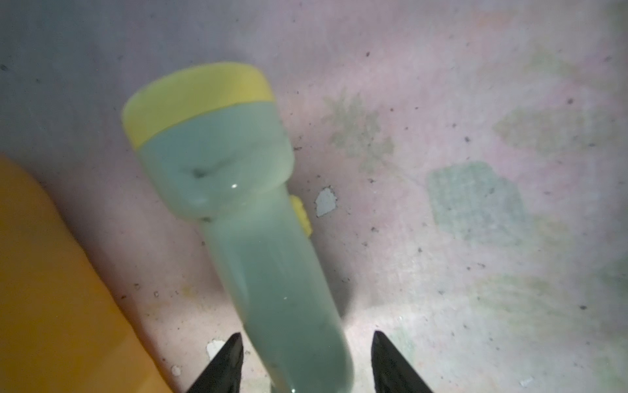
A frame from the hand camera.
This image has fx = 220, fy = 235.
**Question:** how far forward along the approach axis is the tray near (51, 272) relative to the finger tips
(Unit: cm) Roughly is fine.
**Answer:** approximately 1cm

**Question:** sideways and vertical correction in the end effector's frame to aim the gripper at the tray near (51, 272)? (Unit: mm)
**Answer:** left 111mm; up 23mm

